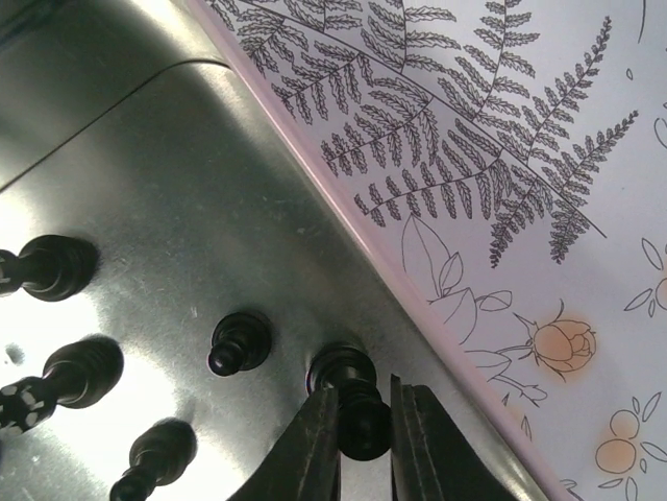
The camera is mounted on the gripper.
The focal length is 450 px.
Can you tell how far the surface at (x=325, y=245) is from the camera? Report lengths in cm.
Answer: ~12.5 cm
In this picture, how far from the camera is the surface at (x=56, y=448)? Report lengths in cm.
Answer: ~12.8 cm
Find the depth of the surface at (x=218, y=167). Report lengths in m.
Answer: ~0.124 m
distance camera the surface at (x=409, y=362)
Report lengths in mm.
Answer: ~125 mm
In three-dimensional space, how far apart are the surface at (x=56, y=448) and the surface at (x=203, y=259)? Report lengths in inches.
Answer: ~2.6 in
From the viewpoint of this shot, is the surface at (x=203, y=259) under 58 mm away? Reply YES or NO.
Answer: NO
